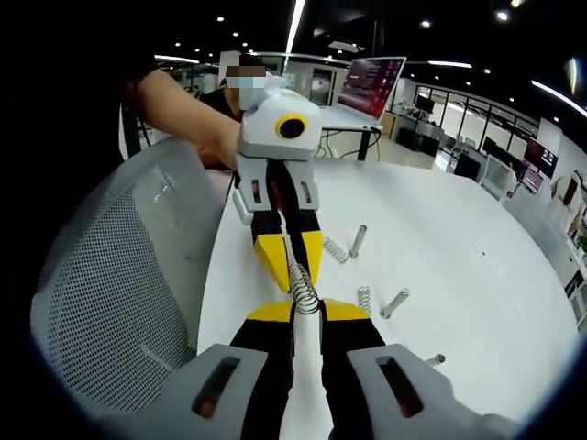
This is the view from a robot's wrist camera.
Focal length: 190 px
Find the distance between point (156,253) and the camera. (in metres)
0.193m or so.
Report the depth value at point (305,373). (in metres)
Its depth is about 0.157m.
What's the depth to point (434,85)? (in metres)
Depth: 3.874m.
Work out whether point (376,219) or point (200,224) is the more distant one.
The farther one is point (376,219).
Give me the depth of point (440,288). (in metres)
The depth is 0.253m.
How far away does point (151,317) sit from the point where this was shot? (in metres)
It's roughly 0.146m from the lens.
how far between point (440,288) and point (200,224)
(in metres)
0.424m or so.
